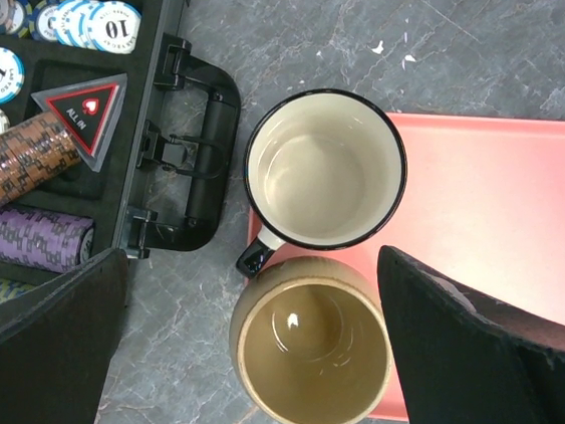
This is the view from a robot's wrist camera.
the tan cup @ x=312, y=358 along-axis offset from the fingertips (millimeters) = 30
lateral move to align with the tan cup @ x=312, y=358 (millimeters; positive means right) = 43
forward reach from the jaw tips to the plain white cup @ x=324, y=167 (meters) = 0.14
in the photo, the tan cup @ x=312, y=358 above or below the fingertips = below
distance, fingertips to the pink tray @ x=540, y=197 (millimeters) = 272
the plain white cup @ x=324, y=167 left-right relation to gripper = right
